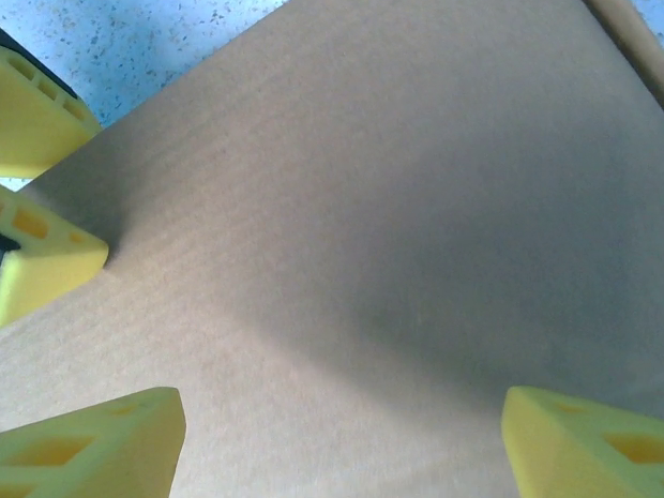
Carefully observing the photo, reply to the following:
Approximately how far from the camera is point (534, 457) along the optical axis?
7.9 centimetres

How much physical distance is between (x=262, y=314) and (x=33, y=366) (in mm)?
97

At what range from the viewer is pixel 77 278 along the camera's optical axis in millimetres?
145

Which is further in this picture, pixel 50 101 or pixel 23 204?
pixel 50 101

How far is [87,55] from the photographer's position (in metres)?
0.235

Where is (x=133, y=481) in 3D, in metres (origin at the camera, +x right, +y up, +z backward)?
(-0.035, -0.041, -0.073)

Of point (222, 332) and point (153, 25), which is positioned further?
point (153, 25)

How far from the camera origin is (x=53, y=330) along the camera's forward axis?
0.160 m

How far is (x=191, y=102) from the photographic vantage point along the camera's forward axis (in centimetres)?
15.2

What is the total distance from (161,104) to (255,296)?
80 mm

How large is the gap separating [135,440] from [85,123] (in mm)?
160

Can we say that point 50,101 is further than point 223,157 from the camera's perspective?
Yes

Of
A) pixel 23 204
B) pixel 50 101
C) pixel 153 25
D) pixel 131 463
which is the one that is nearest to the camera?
pixel 131 463

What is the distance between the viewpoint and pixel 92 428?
0.071m

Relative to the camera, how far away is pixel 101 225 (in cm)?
15.8

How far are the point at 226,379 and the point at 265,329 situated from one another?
2.2 centimetres

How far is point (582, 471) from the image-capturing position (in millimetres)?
64

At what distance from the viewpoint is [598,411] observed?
0.075 metres

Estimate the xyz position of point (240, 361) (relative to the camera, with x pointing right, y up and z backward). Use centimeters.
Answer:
(-3.1, -3.8, -14.0)

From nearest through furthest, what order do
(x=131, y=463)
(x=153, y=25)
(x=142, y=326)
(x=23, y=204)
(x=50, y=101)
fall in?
(x=131, y=463) < (x=23, y=204) < (x=142, y=326) < (x=50, y=101) < (x=153, y=25)

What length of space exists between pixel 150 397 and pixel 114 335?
0.265 feet

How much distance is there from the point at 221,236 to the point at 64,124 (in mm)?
94

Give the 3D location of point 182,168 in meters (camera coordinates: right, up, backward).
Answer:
(-0.054, 0.029, -0.151)
